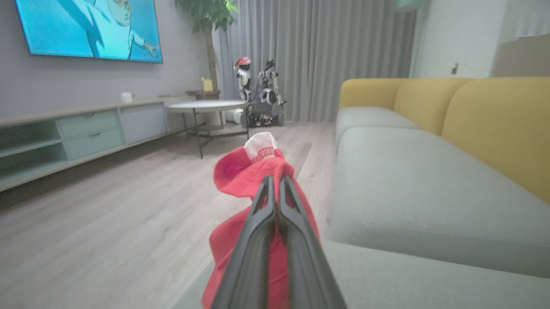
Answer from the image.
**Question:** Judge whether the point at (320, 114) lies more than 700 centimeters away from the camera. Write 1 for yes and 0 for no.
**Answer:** 0

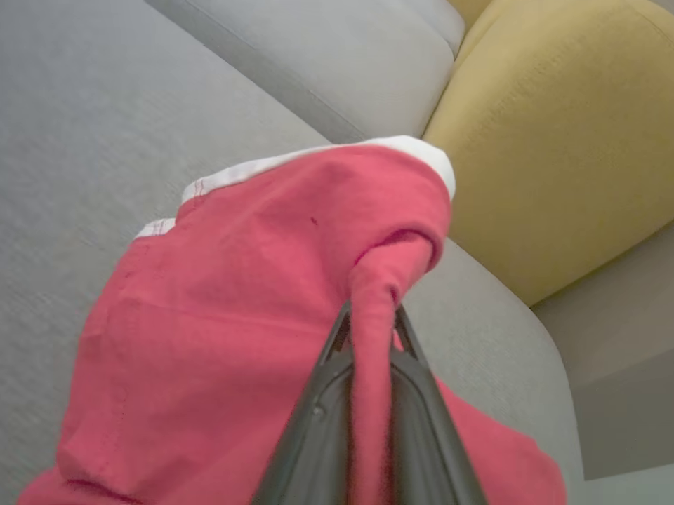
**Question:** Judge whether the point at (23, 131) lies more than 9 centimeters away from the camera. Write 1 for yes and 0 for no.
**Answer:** 1

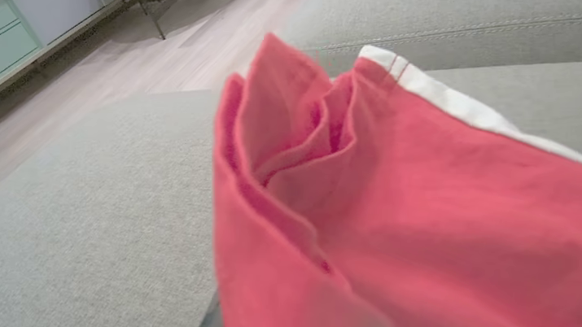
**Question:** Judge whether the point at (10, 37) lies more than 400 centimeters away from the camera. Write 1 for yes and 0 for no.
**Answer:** 0

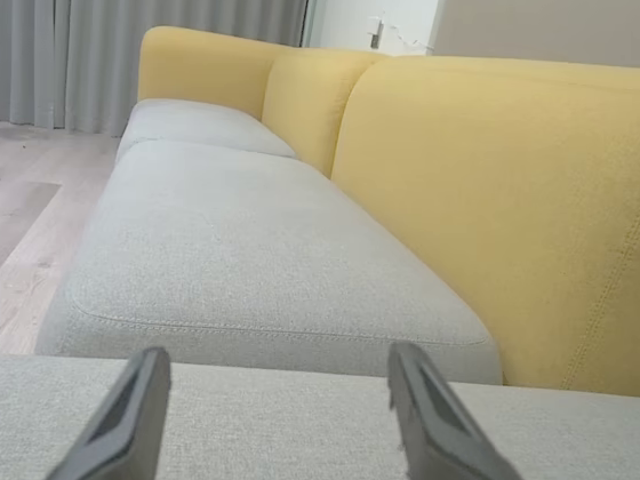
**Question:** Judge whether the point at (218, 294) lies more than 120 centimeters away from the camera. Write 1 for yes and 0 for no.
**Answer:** 0

